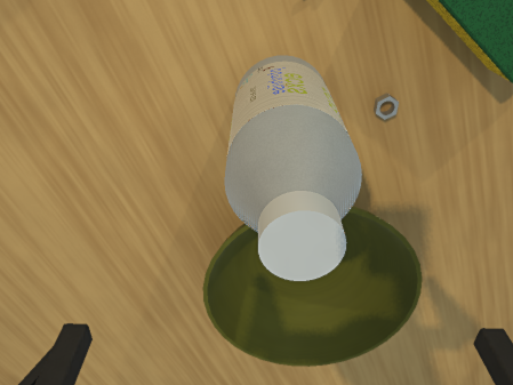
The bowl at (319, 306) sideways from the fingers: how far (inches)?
Right 1.8 in.
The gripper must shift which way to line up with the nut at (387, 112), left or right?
Right.
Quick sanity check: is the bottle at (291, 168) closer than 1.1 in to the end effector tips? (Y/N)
N.
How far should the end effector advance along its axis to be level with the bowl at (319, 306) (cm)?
About 17.1 cm.
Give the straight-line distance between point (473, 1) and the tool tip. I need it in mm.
About 190 mm.
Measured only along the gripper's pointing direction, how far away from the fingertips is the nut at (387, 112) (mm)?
About 180 mm.
